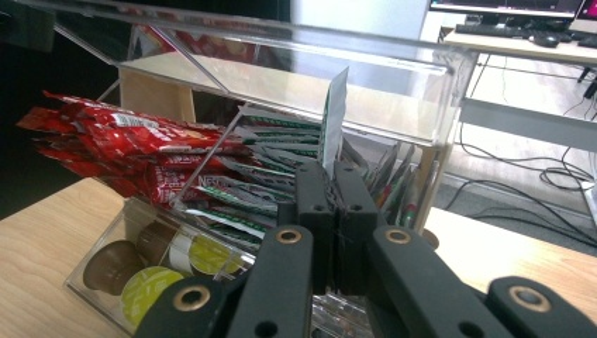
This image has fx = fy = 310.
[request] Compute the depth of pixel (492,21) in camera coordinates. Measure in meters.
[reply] 1.43
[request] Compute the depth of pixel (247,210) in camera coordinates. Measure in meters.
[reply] 0.18
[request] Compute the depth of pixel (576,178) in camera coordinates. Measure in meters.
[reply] 1.75
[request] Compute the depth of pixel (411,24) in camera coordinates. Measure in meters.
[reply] 1.48
